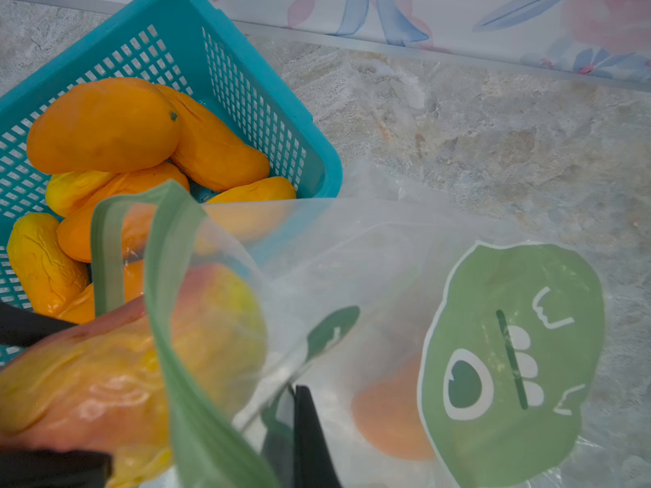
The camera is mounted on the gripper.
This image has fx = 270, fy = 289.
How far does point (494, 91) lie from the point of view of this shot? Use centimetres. Point (494, 91) sits about 37.2 cm away.
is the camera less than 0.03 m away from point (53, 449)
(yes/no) No
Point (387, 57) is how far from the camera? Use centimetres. That's 37.3 cm.
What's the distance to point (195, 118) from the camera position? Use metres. Approximately 0.276 m.
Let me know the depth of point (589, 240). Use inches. It's 13.5 in away.
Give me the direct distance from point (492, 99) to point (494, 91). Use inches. That's roughly 0.4 in.
